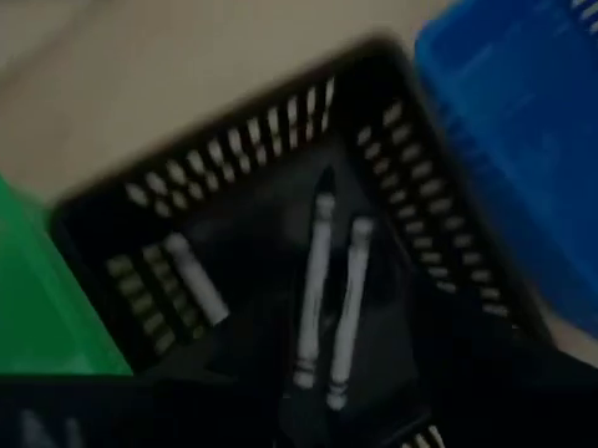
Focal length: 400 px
Which is nearer in depth, the spot at pixel x=541, y=229 or the spot at pixel x=107, y=42? -> The spot at pixel x=541, y=229.
Which is nearer in depth, the spot at pixel x=581, y=77 or the spot at pixel x=155, y=305? -> The spot at pixel x=155, y=305.
Tell me if the black tray at x=226, y=224 is beyond 0.09 metres from the camera. -> Yes.
Less than 0.1 metres from the camera: is that where the spot at pixel x=248, y=75 is? -> No.
